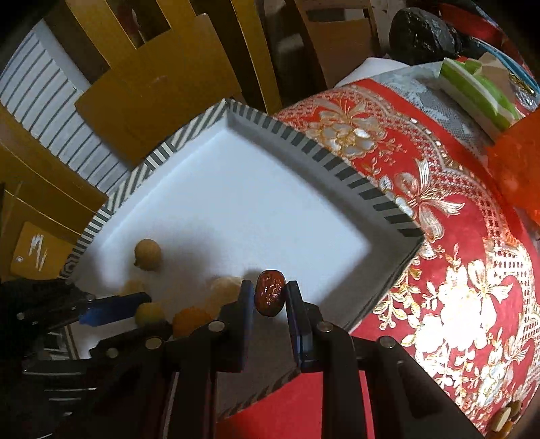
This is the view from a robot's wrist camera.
**The surface at (215, 75) is how far from the camera? Give it in centimetres. Answer in JSON.**
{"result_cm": 41.1}

**Which lies at the greater depth: the surface at (108, 235) or the surface at (126, 160)? Answer in JSON.**
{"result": "surface at (126, 160)"}

**The surface at (310, 295) is how far from the surface at (162, 201)? Give it in centimetres. Answer in JSON.**
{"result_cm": 17.2}

